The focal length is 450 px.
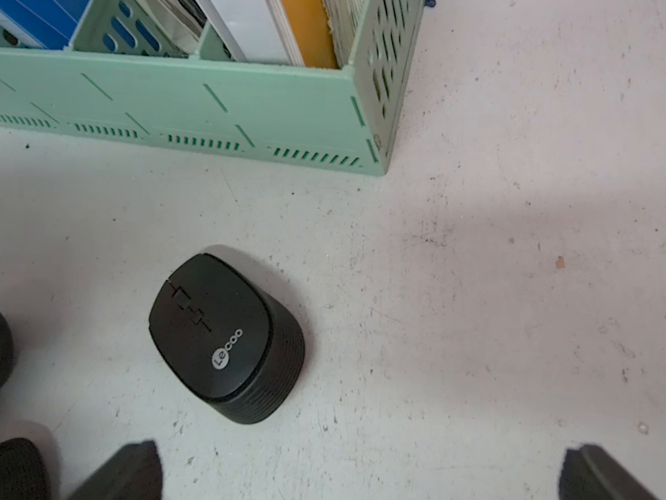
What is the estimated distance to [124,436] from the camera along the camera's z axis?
0.897 ft

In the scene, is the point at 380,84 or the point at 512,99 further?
the point at 512,99

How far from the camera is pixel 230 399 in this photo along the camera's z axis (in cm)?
23.0

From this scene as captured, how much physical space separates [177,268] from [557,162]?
237 mm

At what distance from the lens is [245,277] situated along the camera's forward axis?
10.04 inches

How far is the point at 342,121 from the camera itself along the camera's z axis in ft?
0.74

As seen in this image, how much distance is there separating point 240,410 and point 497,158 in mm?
189

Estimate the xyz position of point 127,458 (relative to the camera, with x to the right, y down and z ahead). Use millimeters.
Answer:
(-39, 37, 93)

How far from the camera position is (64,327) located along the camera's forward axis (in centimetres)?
30.6

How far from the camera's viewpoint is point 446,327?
9.34 inches

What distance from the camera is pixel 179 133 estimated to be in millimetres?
299

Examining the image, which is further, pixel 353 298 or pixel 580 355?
pixel 353 298

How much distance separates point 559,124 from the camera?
0.25 meters

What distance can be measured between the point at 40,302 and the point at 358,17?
0.27 meters

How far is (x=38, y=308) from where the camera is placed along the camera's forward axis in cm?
31.7

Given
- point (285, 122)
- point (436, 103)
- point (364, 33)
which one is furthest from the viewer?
point (436, 103)

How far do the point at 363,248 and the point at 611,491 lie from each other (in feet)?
0.63

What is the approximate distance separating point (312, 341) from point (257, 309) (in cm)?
3.7

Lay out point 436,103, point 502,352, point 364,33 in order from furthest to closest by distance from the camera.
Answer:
point 436,103
point 502,352
point 364,33

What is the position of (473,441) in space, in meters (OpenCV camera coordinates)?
(0.068, 0.084, 0.218)

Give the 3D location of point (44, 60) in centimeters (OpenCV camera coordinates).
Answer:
(-16.0, -10.0, 26.1)

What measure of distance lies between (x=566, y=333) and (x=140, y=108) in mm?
269

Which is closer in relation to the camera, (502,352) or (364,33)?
(364,33)
